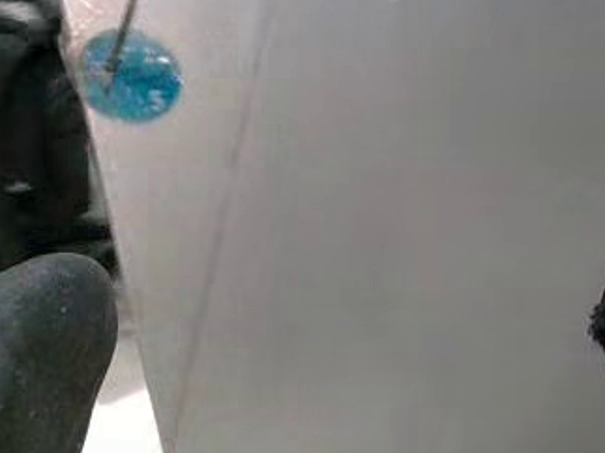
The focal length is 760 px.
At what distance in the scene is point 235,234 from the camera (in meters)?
0.57

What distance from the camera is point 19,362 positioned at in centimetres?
7.2

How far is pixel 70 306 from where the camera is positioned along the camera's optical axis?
8.3 cm

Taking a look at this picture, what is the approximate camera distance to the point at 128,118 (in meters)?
0.53

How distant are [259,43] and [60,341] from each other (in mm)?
424

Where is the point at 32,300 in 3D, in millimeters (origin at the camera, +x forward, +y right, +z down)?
(80, -29, 8)

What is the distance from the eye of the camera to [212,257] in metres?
0.58

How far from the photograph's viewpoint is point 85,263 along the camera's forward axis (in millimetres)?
94

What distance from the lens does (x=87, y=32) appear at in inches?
19.62

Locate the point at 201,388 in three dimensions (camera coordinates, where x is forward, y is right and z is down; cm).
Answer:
(65.9, -9.0, 14.4)

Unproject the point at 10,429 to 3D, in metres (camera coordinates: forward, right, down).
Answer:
(0.068, -0.027, 0.019)

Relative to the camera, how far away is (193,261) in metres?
0.58

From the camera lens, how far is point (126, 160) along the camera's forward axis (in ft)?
1.79
